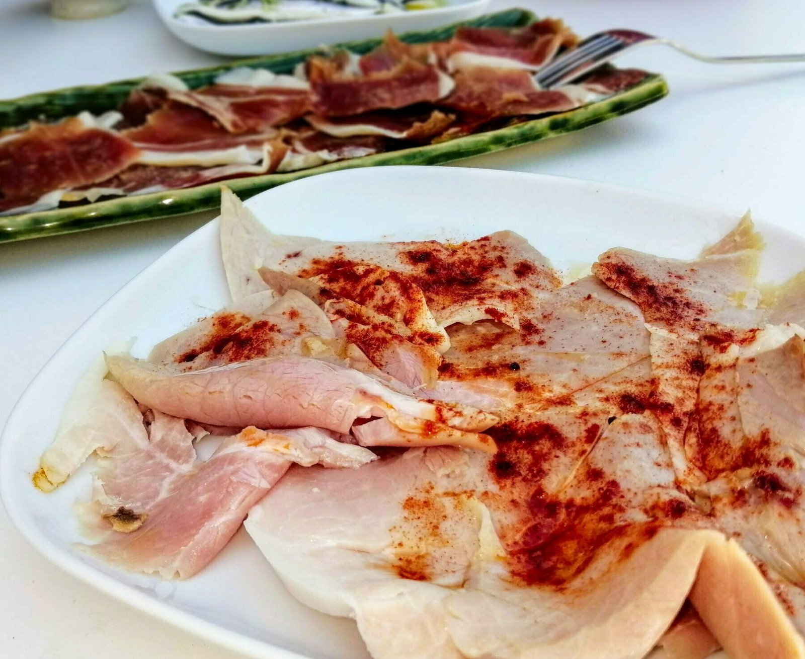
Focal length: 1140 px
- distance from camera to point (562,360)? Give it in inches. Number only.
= 13.7
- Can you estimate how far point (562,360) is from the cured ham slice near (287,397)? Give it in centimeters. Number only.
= 8.6
